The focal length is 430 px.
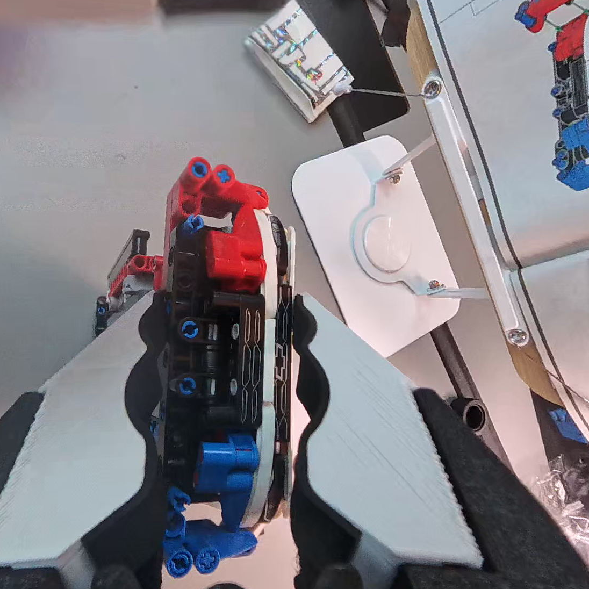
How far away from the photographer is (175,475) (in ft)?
0.382

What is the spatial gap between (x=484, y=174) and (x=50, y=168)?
33.6 cm

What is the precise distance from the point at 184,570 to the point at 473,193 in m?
0.313

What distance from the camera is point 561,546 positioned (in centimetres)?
6.7

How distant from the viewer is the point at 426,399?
9.5cm

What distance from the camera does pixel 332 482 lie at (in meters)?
0.072

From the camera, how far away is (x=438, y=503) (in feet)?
0.232

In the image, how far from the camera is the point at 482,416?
0.529m

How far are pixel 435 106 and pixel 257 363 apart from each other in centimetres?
28.4

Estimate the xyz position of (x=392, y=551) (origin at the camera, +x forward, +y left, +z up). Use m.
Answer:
(0.062, -0.014, -0.038)

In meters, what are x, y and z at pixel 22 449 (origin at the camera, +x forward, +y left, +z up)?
(0.069, 0.049, -0.028)

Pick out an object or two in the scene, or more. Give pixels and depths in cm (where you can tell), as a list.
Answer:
- black tyre (471, 411)
- toy car assembly (224, 359): 12.6 cm
- small folded leaflet (301, 59): 48.6 cm
- white book stand (372, 249): 49.6 cm

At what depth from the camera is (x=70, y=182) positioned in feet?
1.166

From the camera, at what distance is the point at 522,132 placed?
1.064ft
